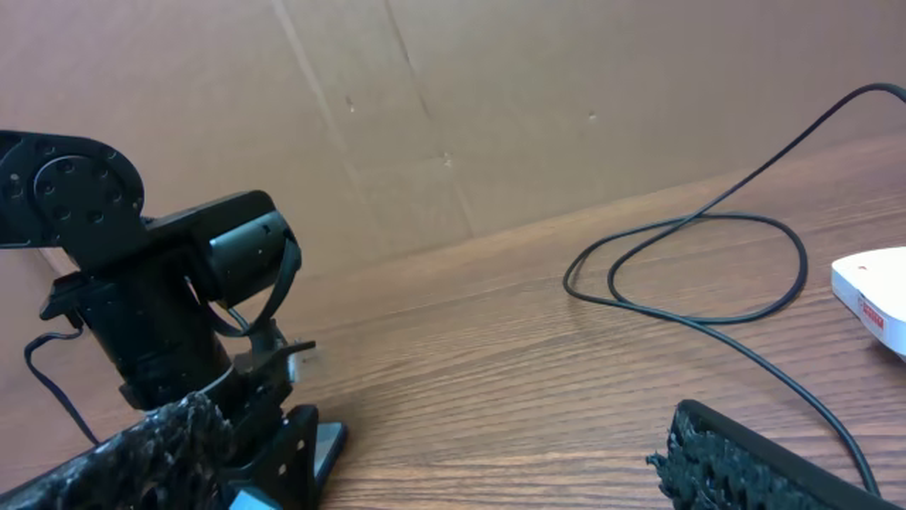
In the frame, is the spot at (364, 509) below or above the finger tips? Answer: The spot at (364, 509) appears below the finger tips in the frame.
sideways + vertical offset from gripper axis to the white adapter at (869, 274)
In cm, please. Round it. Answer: It's 27 centimetres to the right and 6 centimetres down.
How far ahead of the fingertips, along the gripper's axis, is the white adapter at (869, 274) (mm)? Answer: Around 194 millimetres to go.
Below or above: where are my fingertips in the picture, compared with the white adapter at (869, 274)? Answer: In the picture, the fingertips are below the white adapter at (869, 274).
